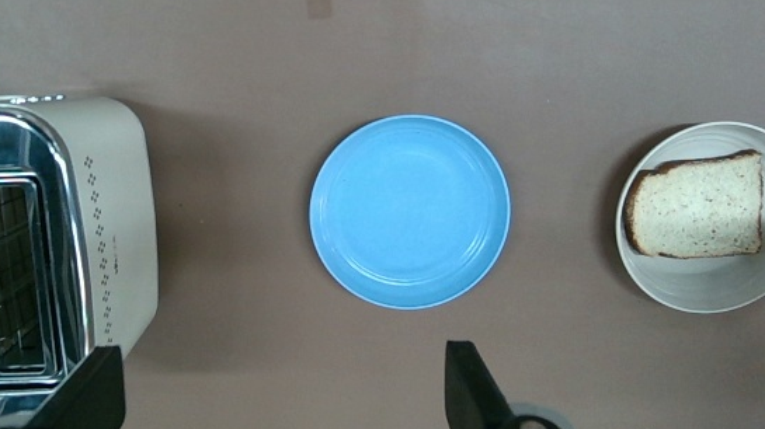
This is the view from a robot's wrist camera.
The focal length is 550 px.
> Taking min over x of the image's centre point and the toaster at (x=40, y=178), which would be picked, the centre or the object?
the object
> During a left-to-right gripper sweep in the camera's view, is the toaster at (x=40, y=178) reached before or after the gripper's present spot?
before
